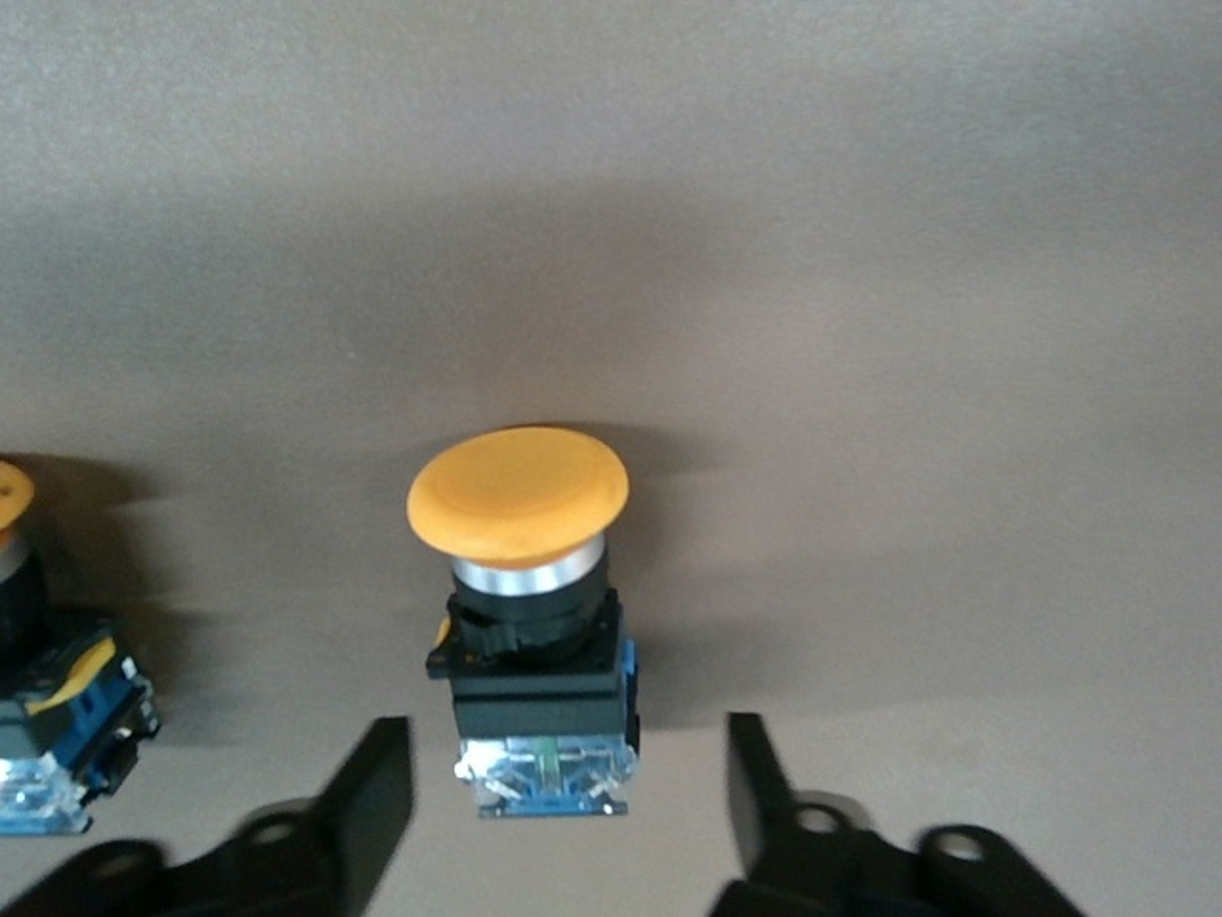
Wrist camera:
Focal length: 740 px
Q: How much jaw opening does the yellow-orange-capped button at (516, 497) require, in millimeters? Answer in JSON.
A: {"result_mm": 37}
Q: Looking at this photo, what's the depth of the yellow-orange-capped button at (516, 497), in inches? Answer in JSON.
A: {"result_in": 5.0}
